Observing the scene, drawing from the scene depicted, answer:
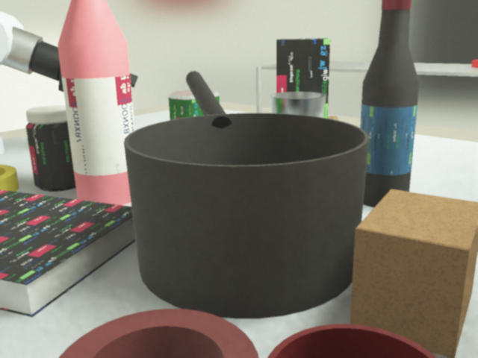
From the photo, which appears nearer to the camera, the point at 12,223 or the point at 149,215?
the point at 149,215

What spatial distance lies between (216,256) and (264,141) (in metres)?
0.20

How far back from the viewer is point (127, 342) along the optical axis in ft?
0.96

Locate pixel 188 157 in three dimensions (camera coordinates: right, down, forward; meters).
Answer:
(-0.051, -0.022, 0.489)

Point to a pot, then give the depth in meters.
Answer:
(246, 211), 0.319 meters

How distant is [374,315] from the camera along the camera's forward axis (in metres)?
0.32

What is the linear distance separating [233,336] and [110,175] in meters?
0.32

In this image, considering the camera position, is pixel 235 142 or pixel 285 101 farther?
pixel 285 101

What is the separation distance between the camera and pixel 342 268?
368mm

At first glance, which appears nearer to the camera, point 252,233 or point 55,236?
point 252,233

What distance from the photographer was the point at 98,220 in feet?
1.50

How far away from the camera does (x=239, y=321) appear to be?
343 millimetres

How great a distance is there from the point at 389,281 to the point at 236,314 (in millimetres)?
109

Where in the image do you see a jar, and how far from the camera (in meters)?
(50, 148), 0.605 meters

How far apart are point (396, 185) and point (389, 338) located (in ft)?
1.18

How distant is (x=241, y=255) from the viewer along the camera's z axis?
33.0 centimetres

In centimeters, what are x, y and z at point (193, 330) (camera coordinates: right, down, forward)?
(-2.8, 9.3, 29.5)

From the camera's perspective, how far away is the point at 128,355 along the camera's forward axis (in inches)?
11.68

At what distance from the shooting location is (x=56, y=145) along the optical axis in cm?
60.6
